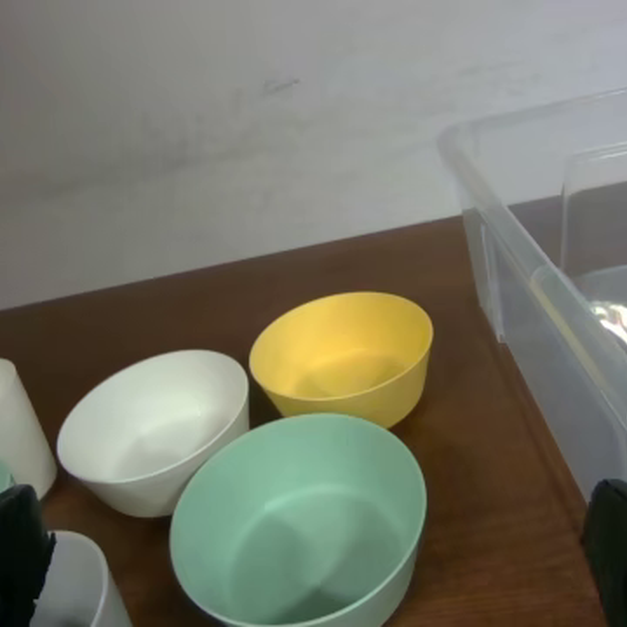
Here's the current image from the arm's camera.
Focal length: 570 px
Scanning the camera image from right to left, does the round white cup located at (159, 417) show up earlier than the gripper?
No
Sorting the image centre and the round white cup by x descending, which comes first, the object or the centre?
The centre
